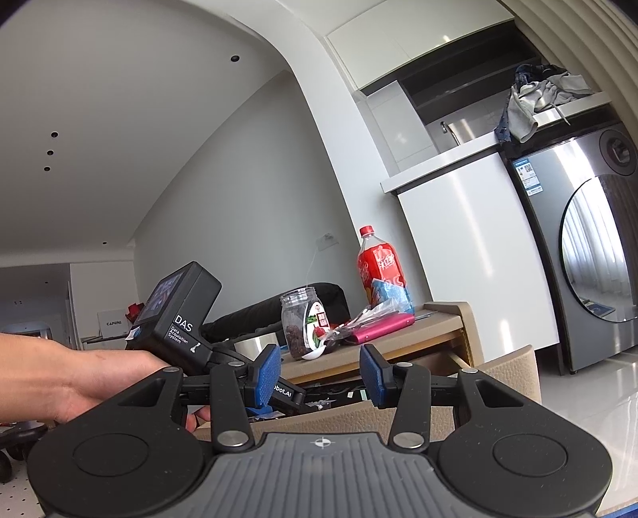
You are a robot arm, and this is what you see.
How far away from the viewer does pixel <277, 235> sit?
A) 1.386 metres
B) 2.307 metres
B
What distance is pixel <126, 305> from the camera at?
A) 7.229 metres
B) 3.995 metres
B
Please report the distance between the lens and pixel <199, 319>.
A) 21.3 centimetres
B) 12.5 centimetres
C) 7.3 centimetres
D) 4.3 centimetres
A
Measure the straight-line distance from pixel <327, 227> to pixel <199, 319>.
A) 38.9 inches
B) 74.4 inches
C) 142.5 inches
B
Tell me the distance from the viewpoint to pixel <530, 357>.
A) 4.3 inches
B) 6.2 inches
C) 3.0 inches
B
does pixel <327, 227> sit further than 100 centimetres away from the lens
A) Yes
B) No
A
